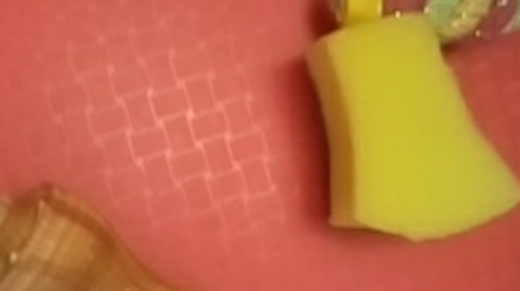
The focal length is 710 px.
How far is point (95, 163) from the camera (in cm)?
18.1
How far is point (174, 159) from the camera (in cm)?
18.5
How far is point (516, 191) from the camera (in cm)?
17.0
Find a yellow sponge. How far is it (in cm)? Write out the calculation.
Position in the image: (420, 174)
Endpoints: (400, 18), (431, 238)
Size in the image = sqrt((431 - 400)^2 + (238 - 18)^2) = 222 px
Actual size ≈ 5.2 cm
Depth = focal length * actual size / size in the image = 710 * 5.2 / 222 = 16.6 cm
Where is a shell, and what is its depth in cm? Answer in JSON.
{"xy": [39, 253], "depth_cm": 15.3}
